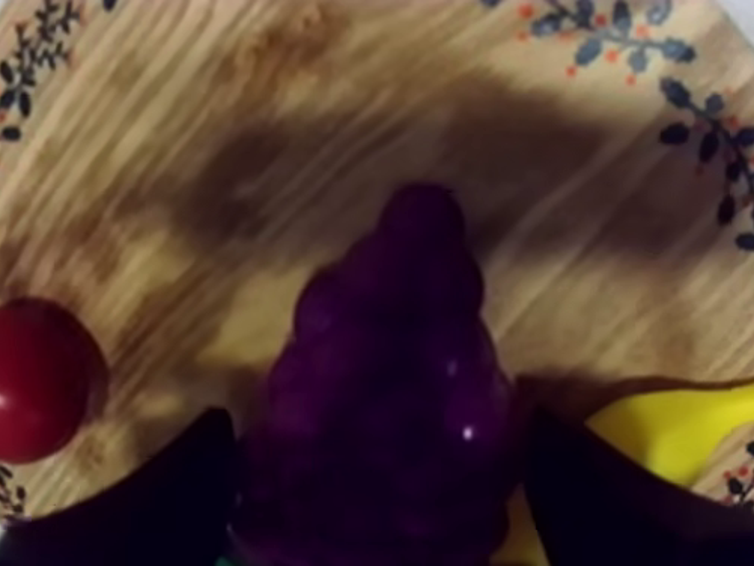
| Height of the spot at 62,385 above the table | 0.028 metres |
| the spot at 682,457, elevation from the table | 0.024 metres |
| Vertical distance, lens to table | 0.150 metres |
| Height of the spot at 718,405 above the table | 0.015 metres |
